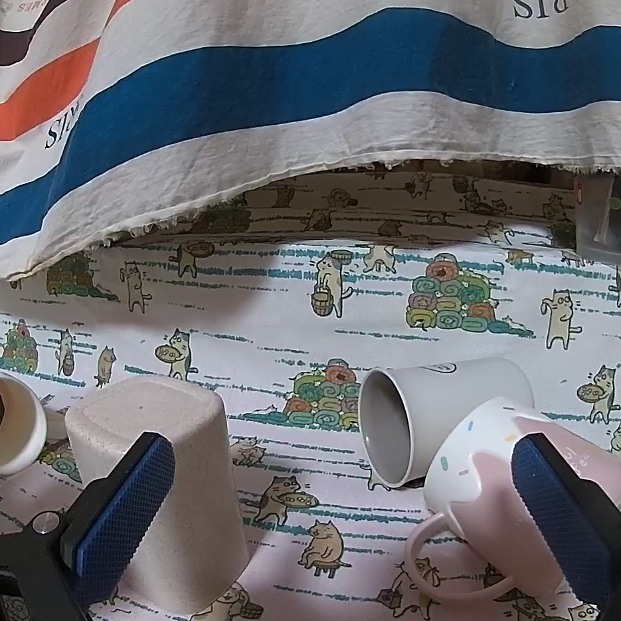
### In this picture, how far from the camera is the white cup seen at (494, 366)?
28.1 cm

